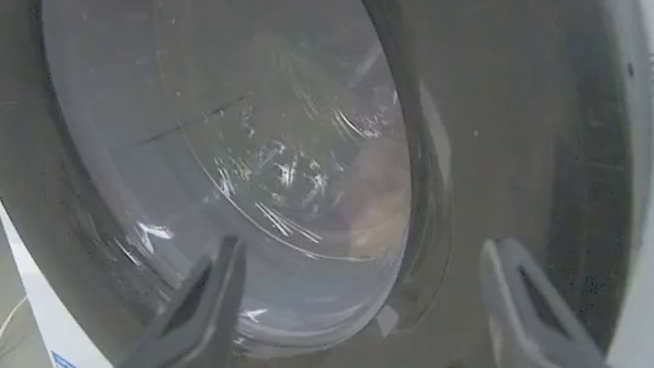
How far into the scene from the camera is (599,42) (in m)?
0.172

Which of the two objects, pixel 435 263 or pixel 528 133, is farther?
pixel 435 263

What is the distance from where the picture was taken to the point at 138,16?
406 millimetres

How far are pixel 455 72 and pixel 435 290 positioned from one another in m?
0.091

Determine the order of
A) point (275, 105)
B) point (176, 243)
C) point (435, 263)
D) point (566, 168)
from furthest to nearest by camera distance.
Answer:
point (176, 243), point (275, 105), point (435, 263), point (566, 168)

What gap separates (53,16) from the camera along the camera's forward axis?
0.411m

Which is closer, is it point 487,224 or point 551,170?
point 551,170

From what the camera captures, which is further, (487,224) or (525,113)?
(487,224)

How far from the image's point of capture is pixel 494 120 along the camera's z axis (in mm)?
202

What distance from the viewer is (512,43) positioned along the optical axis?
0.187 meters

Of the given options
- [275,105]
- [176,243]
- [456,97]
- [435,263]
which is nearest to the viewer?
[456,97]

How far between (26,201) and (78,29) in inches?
5.75

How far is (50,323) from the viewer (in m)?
0.633

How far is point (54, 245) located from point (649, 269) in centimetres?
41.8

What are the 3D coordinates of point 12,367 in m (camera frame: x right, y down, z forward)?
(-0.448, 0.261, 0.844)

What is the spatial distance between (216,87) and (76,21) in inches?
4.21

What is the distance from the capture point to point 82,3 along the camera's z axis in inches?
15.91

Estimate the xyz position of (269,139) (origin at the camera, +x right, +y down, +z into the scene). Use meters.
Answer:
(-0.037, -0.028, 0.387)

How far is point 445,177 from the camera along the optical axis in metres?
0.227

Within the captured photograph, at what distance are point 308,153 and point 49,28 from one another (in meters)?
0.204

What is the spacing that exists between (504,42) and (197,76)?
0.261 m

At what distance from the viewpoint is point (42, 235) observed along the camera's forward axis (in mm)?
476

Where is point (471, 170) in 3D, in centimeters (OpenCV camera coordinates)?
(5.2, -0.5, 21.6)
